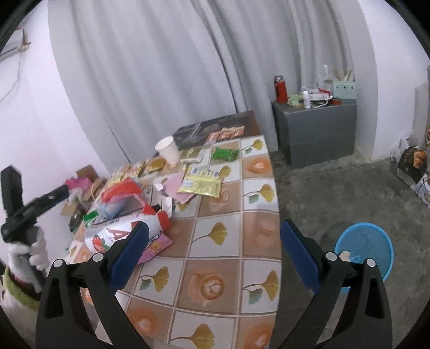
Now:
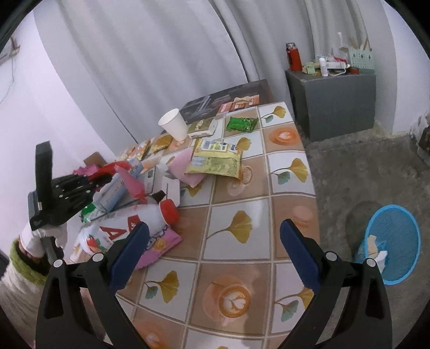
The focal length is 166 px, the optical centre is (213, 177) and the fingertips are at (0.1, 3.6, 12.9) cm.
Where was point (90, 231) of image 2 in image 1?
[96, 232]
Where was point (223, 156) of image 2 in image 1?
[208, 180]
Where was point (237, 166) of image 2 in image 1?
[218, 189]
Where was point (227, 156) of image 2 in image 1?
[211, 180]
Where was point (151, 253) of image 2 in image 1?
[147, 252]
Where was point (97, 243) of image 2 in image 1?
[102, 242]
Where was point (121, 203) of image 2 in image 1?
[123, 211]
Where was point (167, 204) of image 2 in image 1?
[163, 215]
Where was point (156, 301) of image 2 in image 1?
[149, 290]
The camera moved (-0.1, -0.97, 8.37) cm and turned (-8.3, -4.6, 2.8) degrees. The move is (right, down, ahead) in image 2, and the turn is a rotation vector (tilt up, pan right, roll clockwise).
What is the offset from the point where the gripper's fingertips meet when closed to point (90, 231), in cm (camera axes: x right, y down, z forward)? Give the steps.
Match in image 1: (96, 232)
Lens distortion: too large to triangulate
Depth ≈ 21.6 cm
Right of the camera ≈ -21.3 cm
Down from the camera ≈ 9.3 cm
Offset = (right, down, depth) - fingertips = (-21.3, 9.3, 21.6) - (0.1, 3.6, 12.9) = (-21.4, 5.7, 8.7) cm
Is that point where the fingertips would close? no
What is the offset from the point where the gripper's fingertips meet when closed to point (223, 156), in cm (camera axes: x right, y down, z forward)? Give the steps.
Match in image 1: (208, 180)
Lens distortion: small
Corrected for the turn = (208, 180) rotated by (8.3, 4.6, -2.8) degrees = (221, 156)
Parallax in x = 221 - 223 = -2 px, too small to triangulate
Depth ≈ 30.8 cm
Right of the camera = (x - centre x) * depth / focal length = (223 - 213) * 30.8 / 166 = 1.9 cm
Down from the camera = (y - centre y) * depth / focal length = (156 - 177) * 30.8 / 166 = -3.9 cm
Offset = (right, down, depth) - fingertips = (1.9, -3.9, 30.8) - (0.1, 3.6, 12.9) = (1.8, -7.5, 17.9) cm
Is that point where the fingertips would close? no
